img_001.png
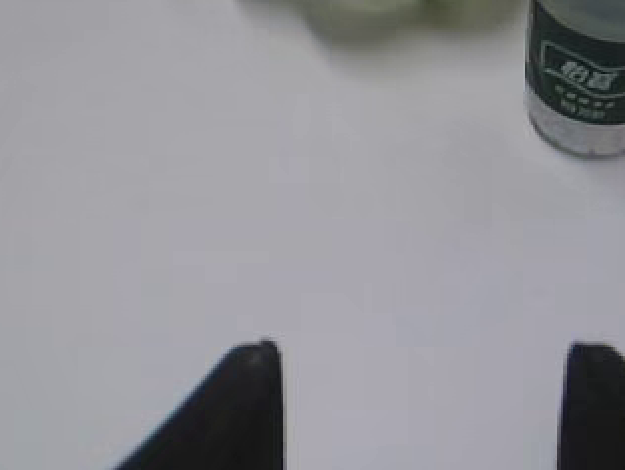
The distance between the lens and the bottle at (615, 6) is 35 centimeters.
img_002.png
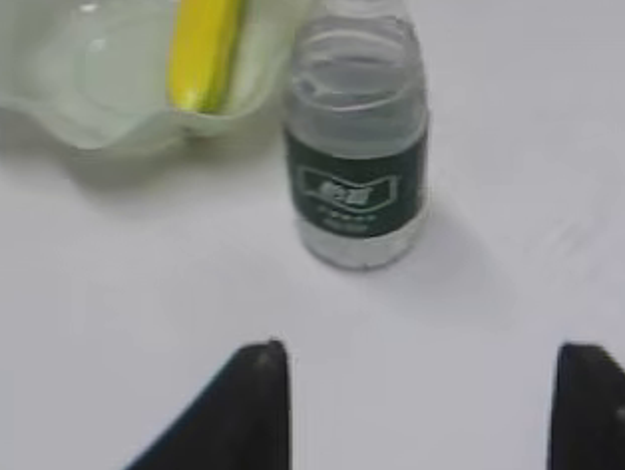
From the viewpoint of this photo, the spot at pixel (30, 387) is 43 centimeters away.
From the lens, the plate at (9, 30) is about 54 centimeters away.
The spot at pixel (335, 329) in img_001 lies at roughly 39 centimeters from the camera.
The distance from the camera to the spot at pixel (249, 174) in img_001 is 44 centimeters.
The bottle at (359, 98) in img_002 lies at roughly 38 centimeters from the camera.
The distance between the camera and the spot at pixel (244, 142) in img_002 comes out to 52 centimeters.
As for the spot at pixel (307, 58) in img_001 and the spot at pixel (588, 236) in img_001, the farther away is the spot at pixel (307, 58) in img_001.
